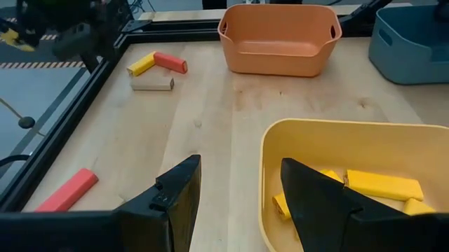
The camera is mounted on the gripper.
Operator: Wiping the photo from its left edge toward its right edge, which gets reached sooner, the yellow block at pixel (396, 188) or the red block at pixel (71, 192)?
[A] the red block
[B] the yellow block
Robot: [A]
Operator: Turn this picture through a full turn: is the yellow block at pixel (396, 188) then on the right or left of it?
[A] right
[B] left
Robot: [A]
